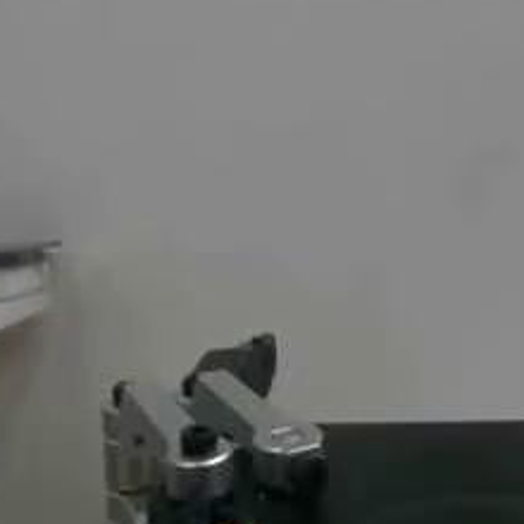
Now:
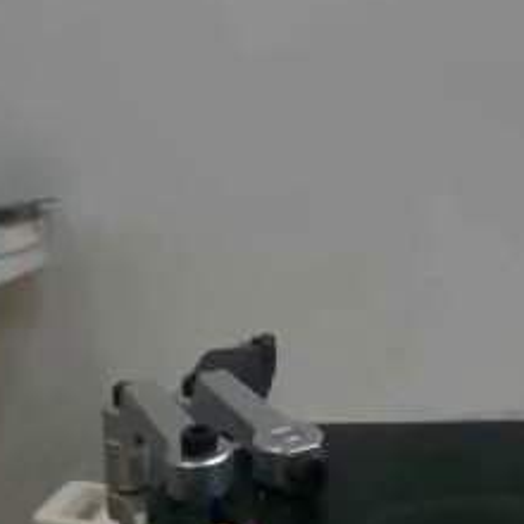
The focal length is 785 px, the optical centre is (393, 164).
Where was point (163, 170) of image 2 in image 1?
[170, 215]
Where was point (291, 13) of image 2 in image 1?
[306, 62]
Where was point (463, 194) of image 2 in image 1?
[472, 250]
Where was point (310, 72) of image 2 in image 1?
[323, 122]
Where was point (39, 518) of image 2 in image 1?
out of view
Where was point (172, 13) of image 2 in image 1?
[186, 58]
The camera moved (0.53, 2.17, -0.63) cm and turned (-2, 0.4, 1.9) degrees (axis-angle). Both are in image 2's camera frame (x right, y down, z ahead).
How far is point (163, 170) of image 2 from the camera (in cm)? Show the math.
Match in image 1: (170, 215)
Lens distortion: small
Without the rotation = (170, 215) rotated by (2, -0.4, -1.9) degrees = (166, 195)
Disparity in y = 195 − 170 = 25 px
Pixels from centre = 195 − 164 = 31 px
Depth = (focal length × move down − pixels from centre × move ahead) ÷ disparity = (785 × 2.17 − 31 × (-0.63)) ÷ 25 = (1703.45 − (-19.53)) ÷ 25 = 1722.98 ÷ 25 = 68.9 cm
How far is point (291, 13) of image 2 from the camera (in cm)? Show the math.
Match in image 1: (306, 62)
Lens distortion: small
Without the rotation = (306, 62) rotated by (2, -0.4, -1.9) degrees = (296, 37)
Disparity in y = 37 − 13 = 24 px
Pixels from centre = 37 − 164 = -127 px
Depth = (focal length × move down − pixels from centre × move ahead) ÷ disparity = (785 × 2.17 − (-127) × (-0.63)) ÷ 24 = (1703.45 − 80.01) ÷ 24 = 1623.44 ÷ 24 = 67.6 cm
